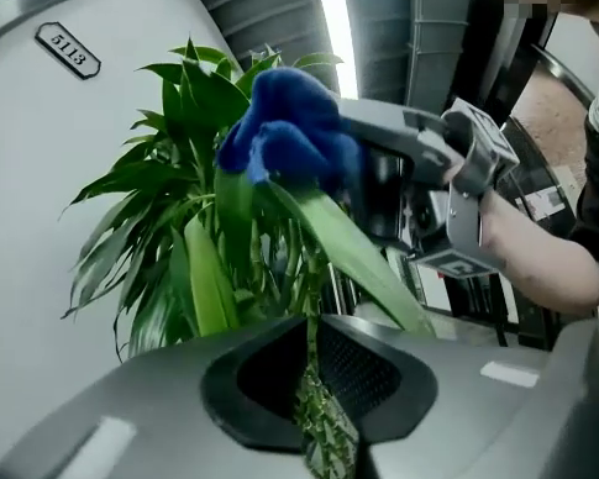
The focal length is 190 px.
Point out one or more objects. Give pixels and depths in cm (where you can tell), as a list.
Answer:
- cloth [287, 141]: 11.2 cm
- leaf [348, 242]
- door plate [67, 49]

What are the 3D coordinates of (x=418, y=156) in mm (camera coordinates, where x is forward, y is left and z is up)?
(123, -94, 66)

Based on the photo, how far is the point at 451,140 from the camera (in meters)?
0.122

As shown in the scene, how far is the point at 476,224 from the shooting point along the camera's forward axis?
0.108m

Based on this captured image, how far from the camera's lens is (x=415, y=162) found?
0.129m

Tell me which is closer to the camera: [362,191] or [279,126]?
[279,126]

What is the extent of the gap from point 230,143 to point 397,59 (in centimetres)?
268.4

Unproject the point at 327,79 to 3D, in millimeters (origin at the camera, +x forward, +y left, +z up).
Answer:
(1736, -312, 1889)

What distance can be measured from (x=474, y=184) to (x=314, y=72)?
2.412 m

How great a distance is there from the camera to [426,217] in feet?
0.407

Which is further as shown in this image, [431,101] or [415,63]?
[431,101]

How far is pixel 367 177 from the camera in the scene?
0.154 metres

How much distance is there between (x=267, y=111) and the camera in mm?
110

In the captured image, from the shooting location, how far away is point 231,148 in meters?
0.129

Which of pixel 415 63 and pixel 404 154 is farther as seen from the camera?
pixel 415 63

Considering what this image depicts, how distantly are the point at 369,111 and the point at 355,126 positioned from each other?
0.057 ft

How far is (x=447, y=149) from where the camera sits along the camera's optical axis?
115mm

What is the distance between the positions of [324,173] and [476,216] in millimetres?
125
